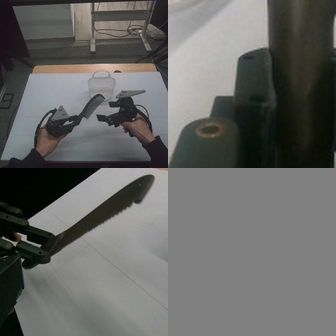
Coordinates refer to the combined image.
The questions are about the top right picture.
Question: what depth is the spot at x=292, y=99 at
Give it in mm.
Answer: Somewhere near 96mm.

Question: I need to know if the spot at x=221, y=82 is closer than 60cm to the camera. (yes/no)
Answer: yes

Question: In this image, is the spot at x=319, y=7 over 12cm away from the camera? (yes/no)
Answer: no

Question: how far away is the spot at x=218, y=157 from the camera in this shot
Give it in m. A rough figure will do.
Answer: That's 0.07m.

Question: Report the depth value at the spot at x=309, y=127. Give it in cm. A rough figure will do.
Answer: I'd say 10cm.

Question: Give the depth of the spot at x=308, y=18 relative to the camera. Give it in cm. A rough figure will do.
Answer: 9cm, roughly.

